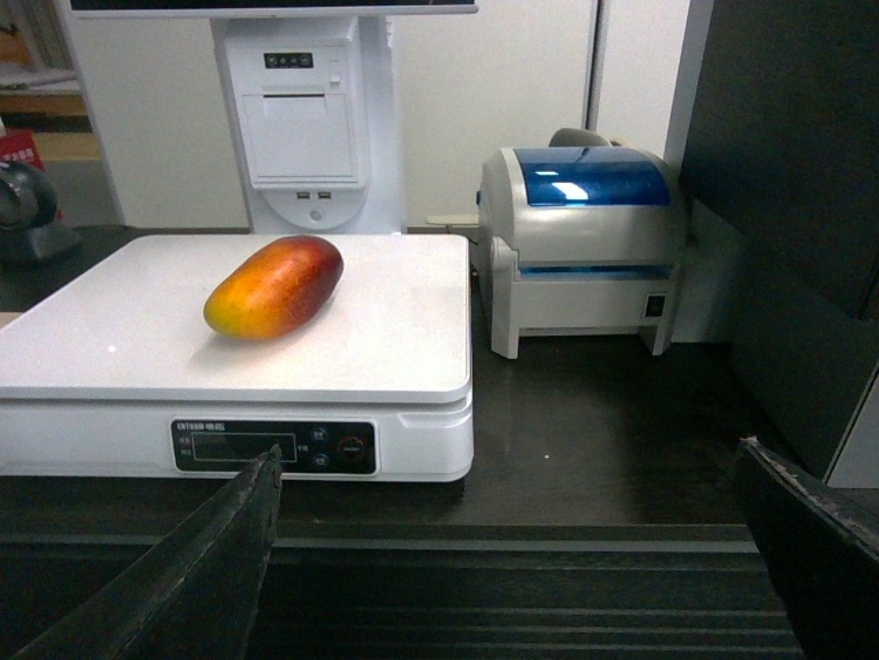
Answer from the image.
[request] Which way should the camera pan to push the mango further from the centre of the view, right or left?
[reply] Right
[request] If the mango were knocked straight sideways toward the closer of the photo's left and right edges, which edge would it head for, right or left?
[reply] Left
